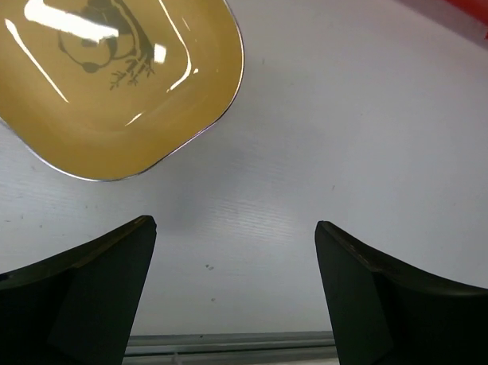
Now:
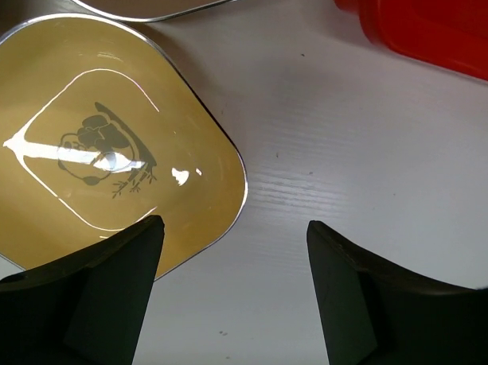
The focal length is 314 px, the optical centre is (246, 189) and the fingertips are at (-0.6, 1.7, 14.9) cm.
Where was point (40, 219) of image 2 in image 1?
[36, 103]
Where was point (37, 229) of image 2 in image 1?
[33, 112]
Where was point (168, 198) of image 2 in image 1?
[163, 95]
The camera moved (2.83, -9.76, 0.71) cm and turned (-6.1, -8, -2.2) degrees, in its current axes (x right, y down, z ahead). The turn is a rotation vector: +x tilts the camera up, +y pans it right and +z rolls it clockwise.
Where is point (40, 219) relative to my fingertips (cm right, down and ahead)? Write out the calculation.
Match in image 1: (36, 103)
Lens distortion: small
Corrected for the turn = (36, 103) rotated by (6.1, 8, 2.2) degrees = (92, 67)
Shift in y = 67 - 219 = -152 px
Pixels from centre = 67 - 189 = -122 px
Depth = (focal length × move down - pixels from centre × move ahead) / shift = (314 × (-9.76) - (-122) × 0.71) / (-152) = (-3064.64 - (-86.62)) / (-152) = -2978.02 / (-152) = 19.6 cm
Right of the camera ≈ -13.1 cm
Down from the camera ≈ 1.8 cm
Offset = (right, down, depth) - fingertips = (-13.1, 1.8, 19.6) - (-0.6, 1.7, 14.9) = (-12.5, 0.1, 4.7) cm
Between the fingers? no
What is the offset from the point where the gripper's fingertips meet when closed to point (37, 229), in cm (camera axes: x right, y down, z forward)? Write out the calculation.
Match in image 1: (33, 112)
Lens distortion: small
Corrected for the turn = (33, 112) rotated by (6.1, 8, 2.2) degrees = (90, 76)
Shift in y = 76 - 229 = -153 px
Pixels from centre = 76 - 189 = -113 px
Depth = (focal length × move down - pixels from centre × move ahead) / shift = (314 × (-9.76) - (-113) × 0.71) / (-153) = (-3064.64 - (-80.23)) / (-153) = -2984.41 / (-153) = 19.5 cm
Right of the camera = (x - centre x) × depth / focal length = (37 - 246) × 19.5 / 314 = -13.0 cm
Down from the camera = (y - centre y) × depth / focal length = (229 - 189) × 19.5 / 314 = 2.5 cm
Offset = (right, down, depth) - fingertips = (-13.0, 2.5, 19.5) - (-0.6, 1.7, 14.9) = (-12.4, 0.8, 4.6) cm
Between the fingers? no
